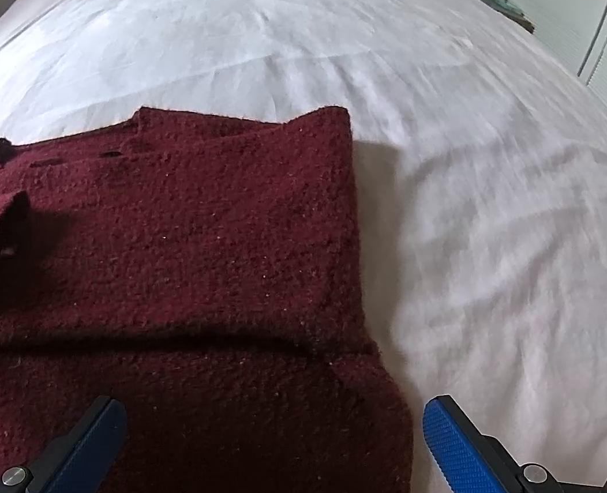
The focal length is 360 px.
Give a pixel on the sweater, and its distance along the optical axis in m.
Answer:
[192, 268], 0.197 m

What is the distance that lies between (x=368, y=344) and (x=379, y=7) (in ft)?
2.04

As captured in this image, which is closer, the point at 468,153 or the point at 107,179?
the point at 107,179

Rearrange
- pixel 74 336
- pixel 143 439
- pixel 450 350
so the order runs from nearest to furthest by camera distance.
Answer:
pixel 143 439 → pixel 74 336 → pixel 450 350

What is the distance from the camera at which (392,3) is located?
1.879 ft

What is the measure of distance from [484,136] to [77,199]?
1.159 feet

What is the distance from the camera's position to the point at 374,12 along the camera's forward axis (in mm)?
512

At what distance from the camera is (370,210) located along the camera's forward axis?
0.24 meters

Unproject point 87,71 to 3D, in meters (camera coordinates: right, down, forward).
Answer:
(-0.273, -0.242, 0.363)

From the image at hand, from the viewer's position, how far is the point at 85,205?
0.720ft

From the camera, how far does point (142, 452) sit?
0.466ft

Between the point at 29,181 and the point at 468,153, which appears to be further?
the point at 468,153

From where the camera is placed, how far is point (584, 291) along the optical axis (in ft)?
0.72

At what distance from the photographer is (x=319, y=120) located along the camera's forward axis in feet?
0.81

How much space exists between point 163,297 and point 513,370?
0.22 meters

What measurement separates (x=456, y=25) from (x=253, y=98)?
1.591ft

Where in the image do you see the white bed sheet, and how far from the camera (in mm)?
[486,176], 272 mm

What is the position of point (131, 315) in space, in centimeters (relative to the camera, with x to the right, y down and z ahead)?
(-9.4, 3.6, 17.7)

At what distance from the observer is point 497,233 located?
241 mm
